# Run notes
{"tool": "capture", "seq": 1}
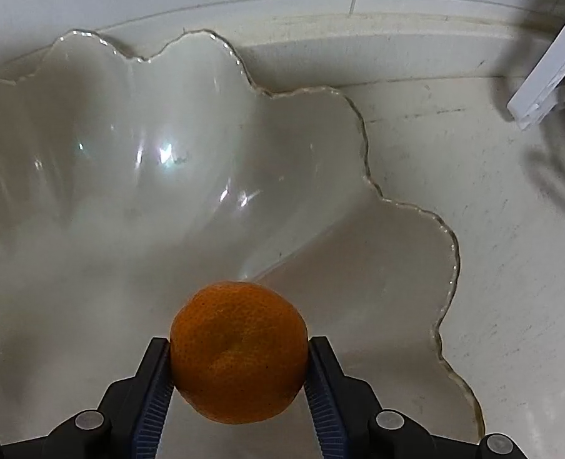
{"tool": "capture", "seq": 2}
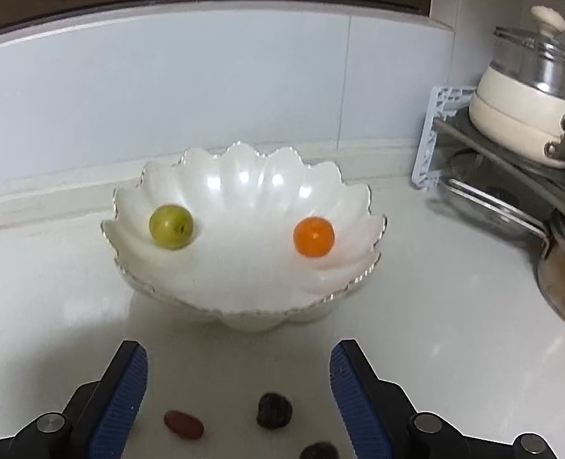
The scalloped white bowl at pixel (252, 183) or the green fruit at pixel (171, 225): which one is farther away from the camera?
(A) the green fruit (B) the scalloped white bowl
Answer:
B
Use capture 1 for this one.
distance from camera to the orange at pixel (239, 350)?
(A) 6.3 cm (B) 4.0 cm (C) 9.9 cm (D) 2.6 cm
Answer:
C
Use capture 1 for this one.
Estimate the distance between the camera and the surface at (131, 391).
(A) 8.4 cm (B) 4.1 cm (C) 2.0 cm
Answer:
A
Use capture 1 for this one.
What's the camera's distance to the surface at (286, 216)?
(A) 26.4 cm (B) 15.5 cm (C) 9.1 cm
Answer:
B
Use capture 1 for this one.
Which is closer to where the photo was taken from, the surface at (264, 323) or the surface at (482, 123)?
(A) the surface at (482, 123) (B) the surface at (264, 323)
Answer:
B
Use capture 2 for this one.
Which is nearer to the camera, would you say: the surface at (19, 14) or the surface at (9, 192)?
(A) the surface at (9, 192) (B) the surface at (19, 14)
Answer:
B
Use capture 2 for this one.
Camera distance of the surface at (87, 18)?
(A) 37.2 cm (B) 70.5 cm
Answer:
A
